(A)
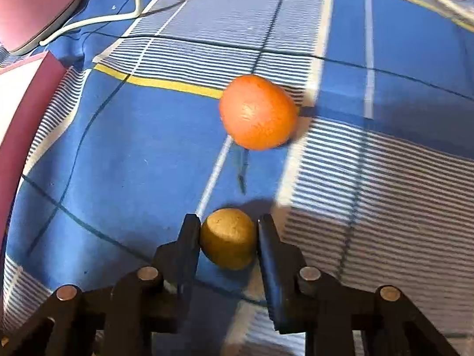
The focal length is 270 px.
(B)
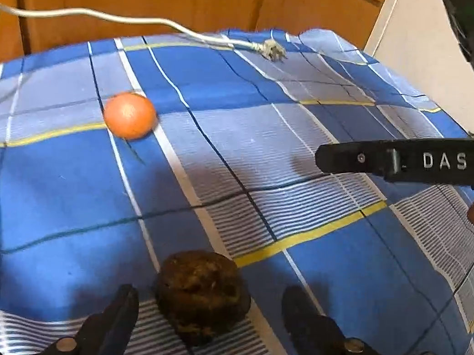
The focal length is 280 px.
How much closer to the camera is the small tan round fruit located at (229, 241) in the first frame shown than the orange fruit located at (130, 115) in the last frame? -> 0.086m
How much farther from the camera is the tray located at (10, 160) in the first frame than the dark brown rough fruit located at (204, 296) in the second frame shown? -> 0.029m
